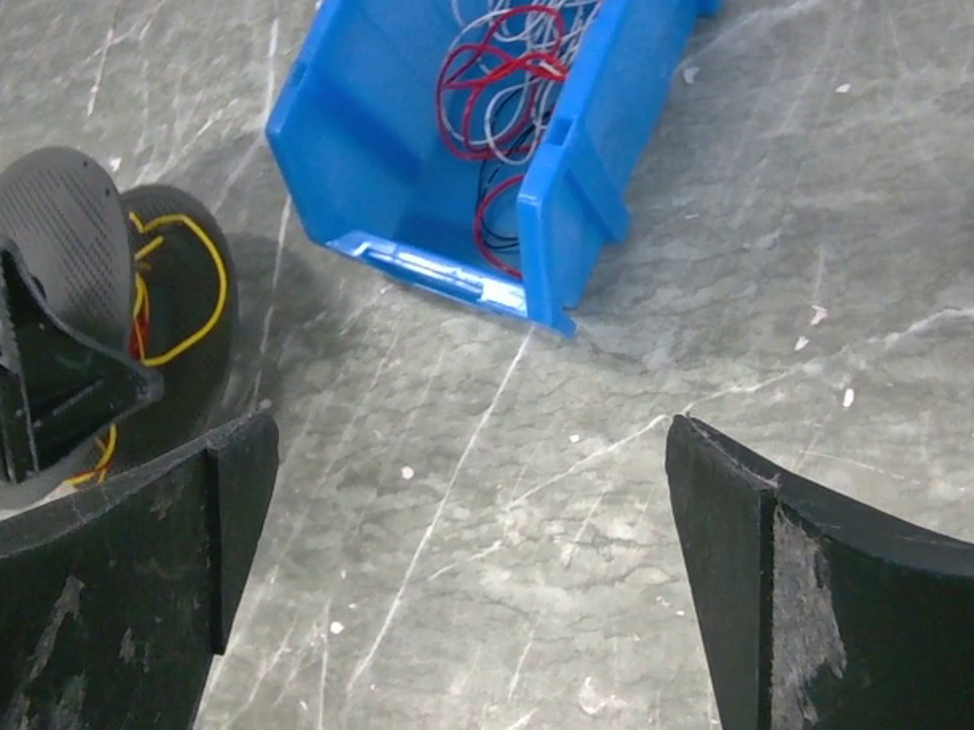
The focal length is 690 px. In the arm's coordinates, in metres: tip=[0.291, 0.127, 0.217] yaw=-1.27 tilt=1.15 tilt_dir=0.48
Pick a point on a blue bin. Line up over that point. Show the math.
Blue bin: at (383, 188)
Spot straight below the gripper: (649, 481)
Gap right in the image ≈ -0.138 m
Gap up in the image ≈ 0.166 m
Image right, in the arm's axes = (cos(yaw), sin(yaw)) = (cos(-1.27), sin(-1.27)) = (0.296, -0.955)
Image up, in the arm's axes = (-sin(yaw), cos(yaw)) = (0.955, 0.296)
Move = gap right · image right + gap up · image up = -0.138 · (0.296, -0.955) + 0.166 · (0.955, 0.296) = (0.118, 0.181) m
New position = tip + move = (0.291, 0.127) + (0.118, 0.181) = (0.409, 0.308) m
Length of the move = √(0.118² + 0.181²) = 0.216 m
Lined up already (within 0.02 m)? 0.216 ≥ 0.02, so no
